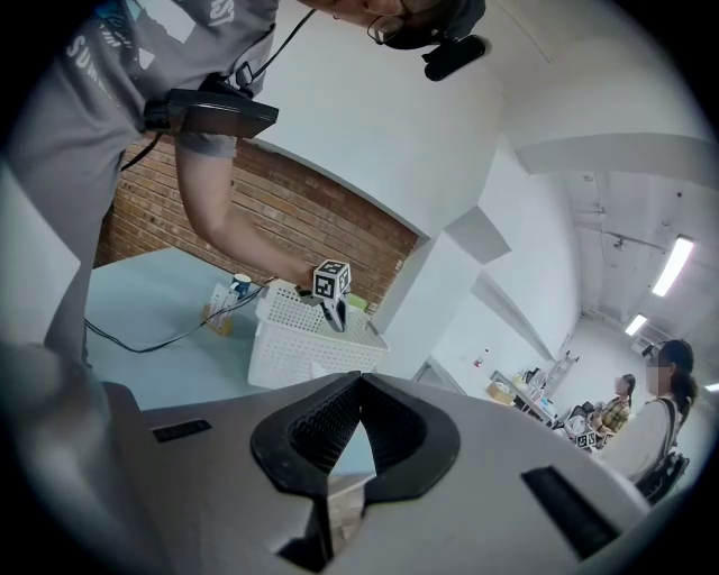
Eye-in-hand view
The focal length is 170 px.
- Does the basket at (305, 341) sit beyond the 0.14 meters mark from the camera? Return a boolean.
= true
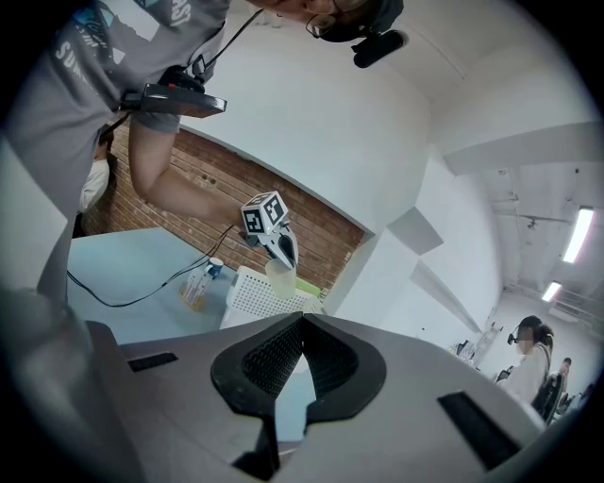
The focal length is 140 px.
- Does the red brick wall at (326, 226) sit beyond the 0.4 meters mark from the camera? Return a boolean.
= true
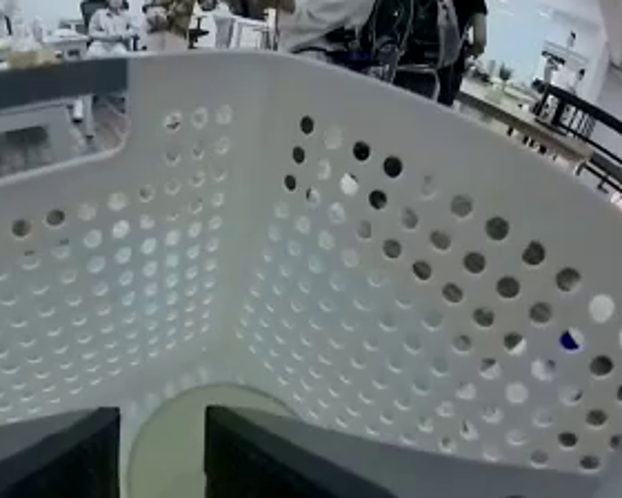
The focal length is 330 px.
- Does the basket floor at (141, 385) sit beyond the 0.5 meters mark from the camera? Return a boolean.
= false
